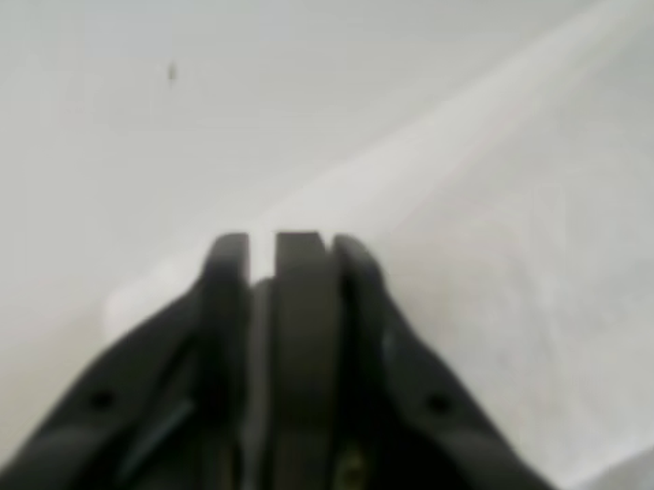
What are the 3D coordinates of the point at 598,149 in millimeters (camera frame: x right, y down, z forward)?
(52, -18, 151)

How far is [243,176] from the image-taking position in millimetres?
163

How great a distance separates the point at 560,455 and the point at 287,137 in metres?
0.08

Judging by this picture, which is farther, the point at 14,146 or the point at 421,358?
the point at 14,146

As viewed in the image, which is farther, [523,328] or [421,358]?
[523,328]

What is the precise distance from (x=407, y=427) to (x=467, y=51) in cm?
9.4

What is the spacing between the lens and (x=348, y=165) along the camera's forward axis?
0.520ft

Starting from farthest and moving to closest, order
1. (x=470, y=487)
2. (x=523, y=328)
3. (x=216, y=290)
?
1. (x=523, y=328)
2. (x=216, y=290)
3. (x=470, y=487)

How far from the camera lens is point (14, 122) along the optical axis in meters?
0.18

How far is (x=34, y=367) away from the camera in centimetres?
17.1

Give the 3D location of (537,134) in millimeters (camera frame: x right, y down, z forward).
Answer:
(41, -21, 154)

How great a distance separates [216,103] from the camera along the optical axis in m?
0.17

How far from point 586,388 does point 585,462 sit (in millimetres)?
14

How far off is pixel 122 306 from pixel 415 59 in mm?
83

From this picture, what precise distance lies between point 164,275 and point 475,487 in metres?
0.11

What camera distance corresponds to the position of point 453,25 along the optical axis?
0.15m

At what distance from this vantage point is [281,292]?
10.1cm

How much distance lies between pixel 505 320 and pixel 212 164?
71 mm

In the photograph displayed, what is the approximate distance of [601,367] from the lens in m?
0.14

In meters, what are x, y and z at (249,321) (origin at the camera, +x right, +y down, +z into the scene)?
(-0.011, 0.011, 0.103)

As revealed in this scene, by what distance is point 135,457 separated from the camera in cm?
7.7

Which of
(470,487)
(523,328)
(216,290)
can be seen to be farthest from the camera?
(523,328)
